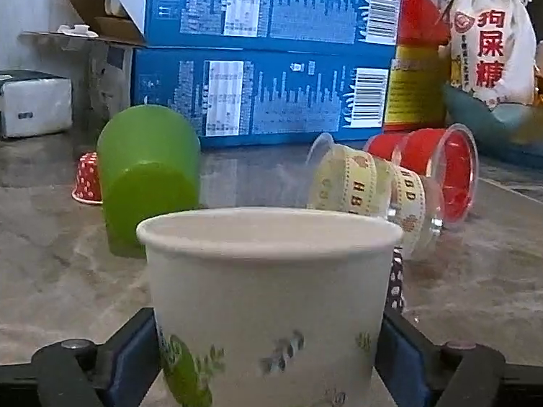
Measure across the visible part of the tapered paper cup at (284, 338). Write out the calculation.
Actual span ≈ 5.1 cm
Opposite edges: (159, 338), (377, 338)
Span in pixels = 377 - 159 = 218 px
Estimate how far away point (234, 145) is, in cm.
55.7
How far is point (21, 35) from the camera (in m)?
0.637
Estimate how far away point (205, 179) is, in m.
0.446
